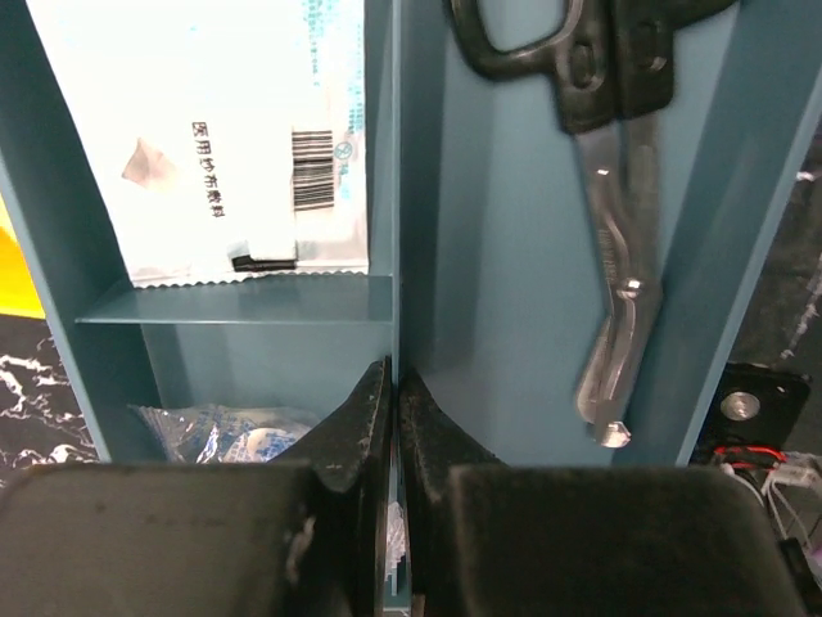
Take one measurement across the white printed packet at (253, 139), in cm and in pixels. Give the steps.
Real size ≈ 6.3 cm
Opposite edges: (83, 143), (364, 137)
Size in the image = sqrt((364 - 83)^2 + (143 - 137)^2) = 281 px
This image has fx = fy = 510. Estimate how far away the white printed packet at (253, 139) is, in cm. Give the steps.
Depth = focal length * real size / size in the image = 510 * 6.3 / 281 = 11.4 cm
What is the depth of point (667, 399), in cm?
13.2
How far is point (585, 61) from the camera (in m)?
0.105
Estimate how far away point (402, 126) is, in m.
0.114
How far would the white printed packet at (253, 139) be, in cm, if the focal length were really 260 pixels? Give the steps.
Depth = focal length * real size / size in the image = 260 * 6.3 / 281 = 5.8 cm
